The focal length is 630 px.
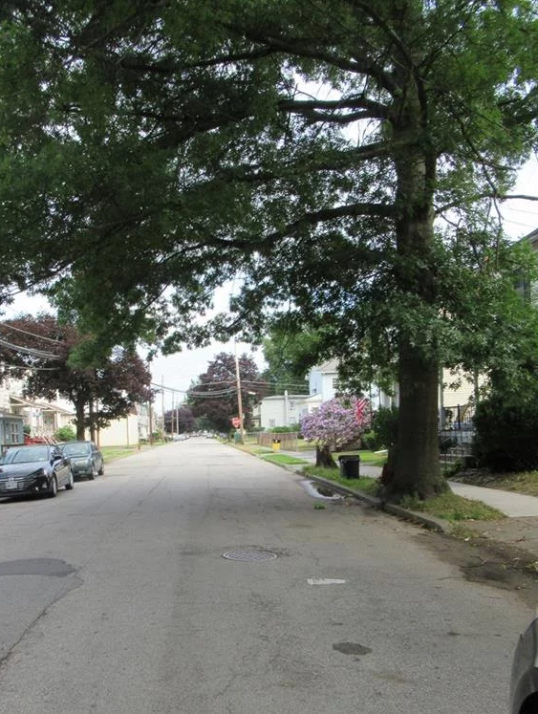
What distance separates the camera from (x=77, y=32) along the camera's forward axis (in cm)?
748

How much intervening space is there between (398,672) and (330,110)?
10.8 metres

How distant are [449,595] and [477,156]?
21.5 feet

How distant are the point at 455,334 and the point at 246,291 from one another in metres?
5.61

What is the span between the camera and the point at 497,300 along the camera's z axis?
11.2 meters

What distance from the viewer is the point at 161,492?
1738 centimetres

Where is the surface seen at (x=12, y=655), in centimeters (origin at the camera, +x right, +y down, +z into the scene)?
(-194, 226, 475)

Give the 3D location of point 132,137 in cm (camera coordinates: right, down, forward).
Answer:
(-207, -333, 954)

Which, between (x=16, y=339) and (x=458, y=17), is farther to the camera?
(x=16, y=339)

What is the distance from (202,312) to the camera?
52.5 ft

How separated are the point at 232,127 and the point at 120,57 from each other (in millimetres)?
2053

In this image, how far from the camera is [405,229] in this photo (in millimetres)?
12424

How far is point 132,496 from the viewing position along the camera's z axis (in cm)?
1665

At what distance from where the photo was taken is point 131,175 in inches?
362

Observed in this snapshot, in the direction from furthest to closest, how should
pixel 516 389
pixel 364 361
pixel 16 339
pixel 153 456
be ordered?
pixel 153 456 → pixel 16 339 → pixel 364 361 → pixel 516 389

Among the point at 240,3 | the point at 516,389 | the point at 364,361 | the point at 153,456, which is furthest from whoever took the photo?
the point at 153,456

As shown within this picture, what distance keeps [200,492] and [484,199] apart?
10294 mm

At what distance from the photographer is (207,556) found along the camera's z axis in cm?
832

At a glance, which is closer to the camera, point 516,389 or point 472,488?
point 516,389

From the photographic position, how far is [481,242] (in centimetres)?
1204

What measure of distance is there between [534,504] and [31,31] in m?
11.2

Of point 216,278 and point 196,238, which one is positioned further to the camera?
point 216,278

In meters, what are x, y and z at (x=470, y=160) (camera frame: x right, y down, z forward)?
(3.46, -3.38, 10.84)
